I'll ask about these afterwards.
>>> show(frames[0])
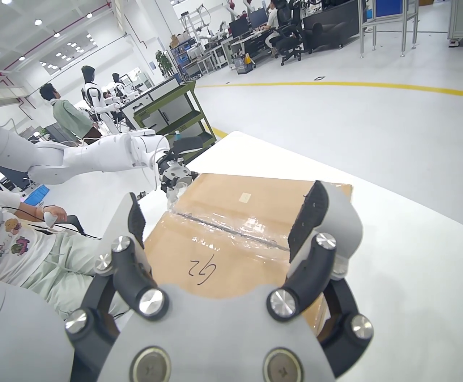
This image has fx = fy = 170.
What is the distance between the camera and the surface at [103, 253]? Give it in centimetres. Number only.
8.0
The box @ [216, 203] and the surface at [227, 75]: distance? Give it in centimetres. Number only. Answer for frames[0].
527.4
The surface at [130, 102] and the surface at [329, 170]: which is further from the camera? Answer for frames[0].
surface at [130, 102]
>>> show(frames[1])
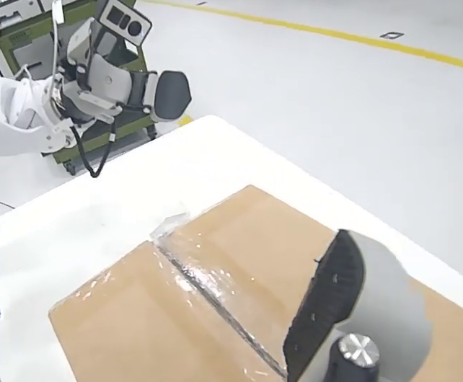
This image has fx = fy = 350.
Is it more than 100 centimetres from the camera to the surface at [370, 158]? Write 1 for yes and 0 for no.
1
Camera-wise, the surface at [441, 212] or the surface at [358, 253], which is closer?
surface at [358, 253]
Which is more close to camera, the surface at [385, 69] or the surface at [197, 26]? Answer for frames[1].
surface at [385, 69]
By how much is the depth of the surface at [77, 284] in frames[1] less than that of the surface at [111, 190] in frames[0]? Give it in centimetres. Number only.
207.3
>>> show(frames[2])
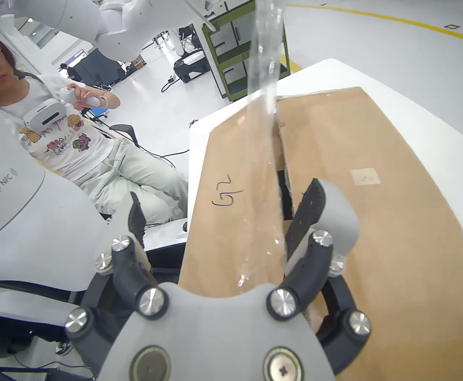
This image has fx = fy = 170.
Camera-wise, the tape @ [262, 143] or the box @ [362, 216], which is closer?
box
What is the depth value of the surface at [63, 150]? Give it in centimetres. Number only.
73.2
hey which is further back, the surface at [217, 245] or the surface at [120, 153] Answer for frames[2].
surface at [120, 153]
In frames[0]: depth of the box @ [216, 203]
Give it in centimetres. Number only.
31.6
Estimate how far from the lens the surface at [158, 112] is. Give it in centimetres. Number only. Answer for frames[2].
277.5
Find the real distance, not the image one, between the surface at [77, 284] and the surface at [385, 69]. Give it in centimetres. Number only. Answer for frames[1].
226.4
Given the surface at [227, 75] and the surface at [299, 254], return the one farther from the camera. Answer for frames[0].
surface at [227, 75]
